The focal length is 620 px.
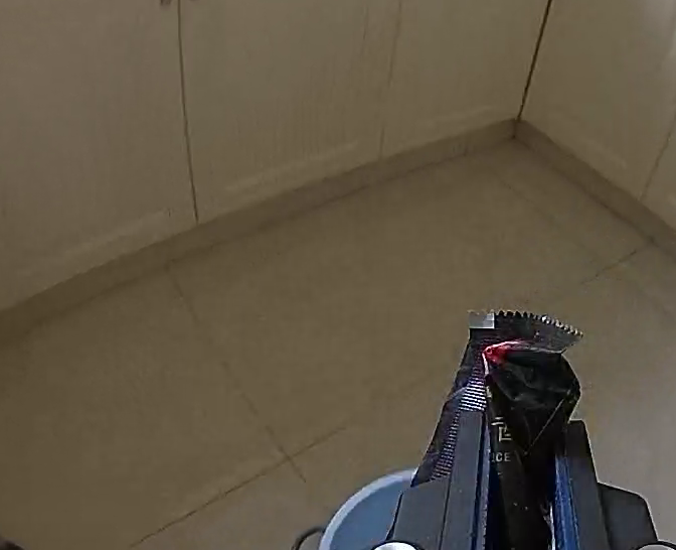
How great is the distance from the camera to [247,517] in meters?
0.987

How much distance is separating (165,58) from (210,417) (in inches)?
23.28

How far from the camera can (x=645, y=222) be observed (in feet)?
4.914

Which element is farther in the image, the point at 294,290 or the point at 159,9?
the point at 294,290

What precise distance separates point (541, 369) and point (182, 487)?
100.1 centimetres

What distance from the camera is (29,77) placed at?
2.938ft

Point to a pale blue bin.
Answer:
(355, 510)

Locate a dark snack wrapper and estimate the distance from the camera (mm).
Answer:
(528, 399), 114 mm

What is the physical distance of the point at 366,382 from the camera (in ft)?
3.907

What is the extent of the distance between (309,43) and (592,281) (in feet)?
2.584

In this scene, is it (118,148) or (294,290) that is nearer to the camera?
(118,148)

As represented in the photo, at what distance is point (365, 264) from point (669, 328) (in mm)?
663

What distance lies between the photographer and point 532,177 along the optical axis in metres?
1.676

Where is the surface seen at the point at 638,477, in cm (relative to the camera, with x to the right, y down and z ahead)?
(50.2, 35.5, 102.6)

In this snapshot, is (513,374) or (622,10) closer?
(513,374)

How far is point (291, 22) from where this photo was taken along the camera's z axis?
1.127 meters

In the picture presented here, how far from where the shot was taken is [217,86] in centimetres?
112.7

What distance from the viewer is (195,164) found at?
1209 millimetres

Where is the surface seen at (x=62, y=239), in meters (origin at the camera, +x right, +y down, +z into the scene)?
(-0.497, -0.062, 1.113)
